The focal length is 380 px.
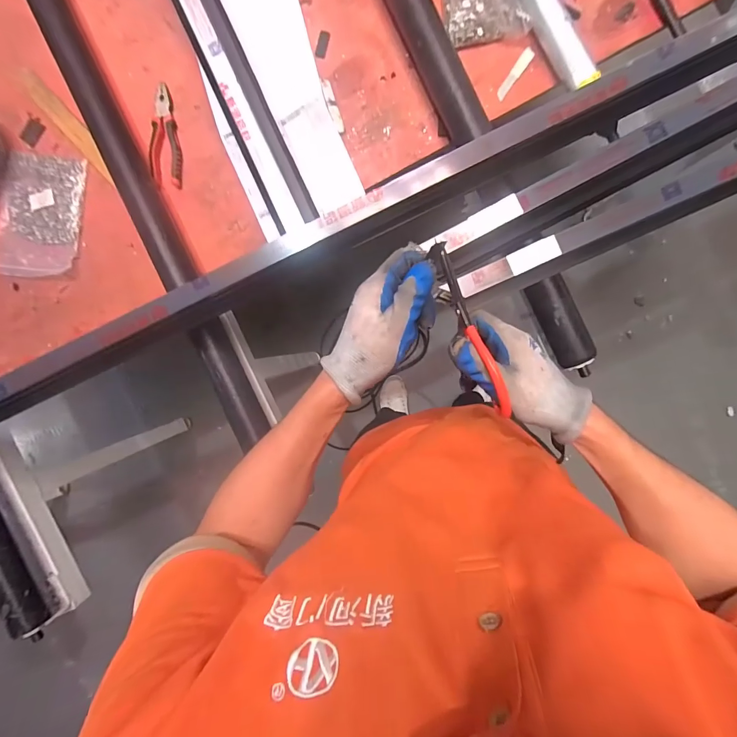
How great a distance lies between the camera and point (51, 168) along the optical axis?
726 mm

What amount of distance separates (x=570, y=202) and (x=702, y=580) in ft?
1.833

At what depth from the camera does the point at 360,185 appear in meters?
0.710

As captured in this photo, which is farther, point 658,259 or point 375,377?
point 658,259

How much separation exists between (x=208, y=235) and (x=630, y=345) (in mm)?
1458

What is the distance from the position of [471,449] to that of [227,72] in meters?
0.593

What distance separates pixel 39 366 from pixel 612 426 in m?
0.763

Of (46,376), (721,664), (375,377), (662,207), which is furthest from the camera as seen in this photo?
(46,376)

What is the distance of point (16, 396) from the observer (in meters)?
0.627

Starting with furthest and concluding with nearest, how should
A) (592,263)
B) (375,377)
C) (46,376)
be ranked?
(592,263), (46,376), (375,377)

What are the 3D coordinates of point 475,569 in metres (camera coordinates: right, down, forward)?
(0.068, 0.128, 0.242)

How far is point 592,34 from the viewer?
2.205ft

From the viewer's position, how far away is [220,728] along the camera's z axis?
18.2 centimetres

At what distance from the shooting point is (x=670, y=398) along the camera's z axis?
1.423 metres

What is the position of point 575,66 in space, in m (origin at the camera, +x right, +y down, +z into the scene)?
(0.350, -0.511, 0.644)

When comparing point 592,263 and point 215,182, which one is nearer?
point 215,182

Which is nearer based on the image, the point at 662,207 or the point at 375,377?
the point at 375,377

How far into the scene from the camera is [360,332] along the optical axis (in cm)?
33.7

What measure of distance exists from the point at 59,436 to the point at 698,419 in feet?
8.497

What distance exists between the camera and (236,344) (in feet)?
2.520

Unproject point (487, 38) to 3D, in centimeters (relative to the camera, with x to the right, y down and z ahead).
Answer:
(21.0, -58.3, 67.3)

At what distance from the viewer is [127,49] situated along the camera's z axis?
70.4 cm

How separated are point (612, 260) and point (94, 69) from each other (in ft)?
4.865
